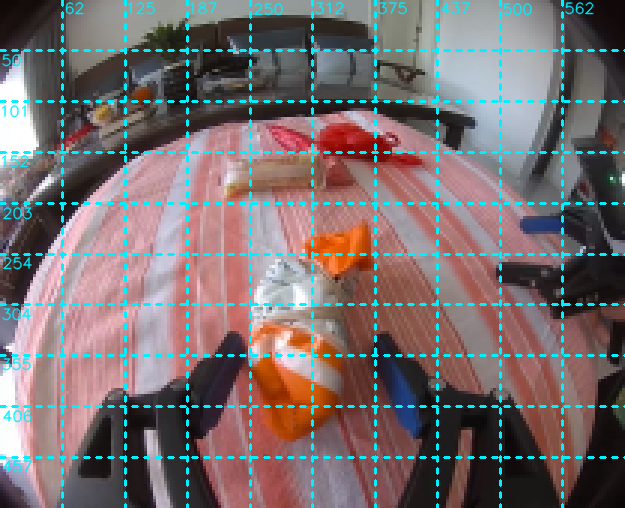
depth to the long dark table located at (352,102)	403mm
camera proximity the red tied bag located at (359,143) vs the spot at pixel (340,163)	the spot at pixel (340,163)
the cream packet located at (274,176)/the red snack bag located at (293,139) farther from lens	the red snack bag
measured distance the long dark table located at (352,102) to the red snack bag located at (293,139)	294mm
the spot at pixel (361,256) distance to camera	113mm
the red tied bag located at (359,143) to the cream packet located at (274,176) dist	117mm
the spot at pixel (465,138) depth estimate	1871mm
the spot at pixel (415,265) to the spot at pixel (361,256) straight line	66mm
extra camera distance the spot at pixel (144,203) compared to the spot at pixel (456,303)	67mm
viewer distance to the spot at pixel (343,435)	91mm
